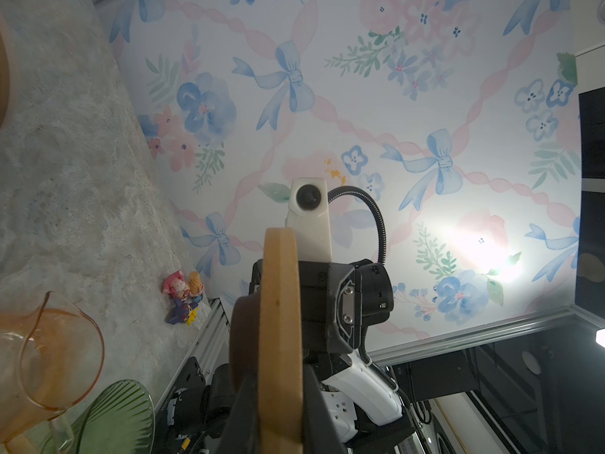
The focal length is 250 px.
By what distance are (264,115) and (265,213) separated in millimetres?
226

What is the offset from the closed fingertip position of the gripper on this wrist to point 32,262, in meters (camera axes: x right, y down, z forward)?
(-0.303, -0.015, 0.175)

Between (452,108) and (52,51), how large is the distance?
2.554ft

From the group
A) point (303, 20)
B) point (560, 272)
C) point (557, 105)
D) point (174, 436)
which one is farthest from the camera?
point (560, 272)

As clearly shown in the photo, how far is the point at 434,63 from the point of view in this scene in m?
0.61

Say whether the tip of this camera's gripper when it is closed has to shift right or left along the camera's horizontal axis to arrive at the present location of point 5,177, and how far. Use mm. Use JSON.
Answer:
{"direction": "left", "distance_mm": 329}

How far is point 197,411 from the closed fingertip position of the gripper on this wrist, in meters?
0.41

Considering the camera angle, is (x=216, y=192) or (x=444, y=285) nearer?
(x=216, y=192)

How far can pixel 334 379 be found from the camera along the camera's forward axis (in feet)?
0.98

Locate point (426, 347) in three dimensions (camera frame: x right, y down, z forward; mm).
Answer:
(346, 318, 739)

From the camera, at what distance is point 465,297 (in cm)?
72.7

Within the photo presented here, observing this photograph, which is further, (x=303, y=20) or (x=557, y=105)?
(x=557, y=105)

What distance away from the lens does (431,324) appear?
2.435ft

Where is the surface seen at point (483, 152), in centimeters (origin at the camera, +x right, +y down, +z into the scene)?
(43.0, -16.7, 64.9)

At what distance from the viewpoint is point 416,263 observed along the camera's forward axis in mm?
700

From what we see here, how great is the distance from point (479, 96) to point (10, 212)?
0.86 meters

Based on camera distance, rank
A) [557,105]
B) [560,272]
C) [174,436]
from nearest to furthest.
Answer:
[174,436], [557,105], [560,272]

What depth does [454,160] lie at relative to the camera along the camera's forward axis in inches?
25.56

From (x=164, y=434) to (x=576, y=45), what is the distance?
3.561 feet

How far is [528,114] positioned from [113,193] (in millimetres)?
899

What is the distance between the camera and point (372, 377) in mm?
334

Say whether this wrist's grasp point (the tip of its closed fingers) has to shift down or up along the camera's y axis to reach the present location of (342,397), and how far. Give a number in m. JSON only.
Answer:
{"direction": "down", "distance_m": 0.154}

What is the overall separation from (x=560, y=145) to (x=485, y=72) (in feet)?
0.81

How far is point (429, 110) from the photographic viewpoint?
62.5cm

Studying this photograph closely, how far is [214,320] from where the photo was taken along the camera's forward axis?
65.8 cm

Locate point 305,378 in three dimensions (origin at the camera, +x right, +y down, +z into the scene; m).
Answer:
(0.001, 0.046, 0.083)

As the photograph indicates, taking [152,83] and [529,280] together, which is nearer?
[152,83]
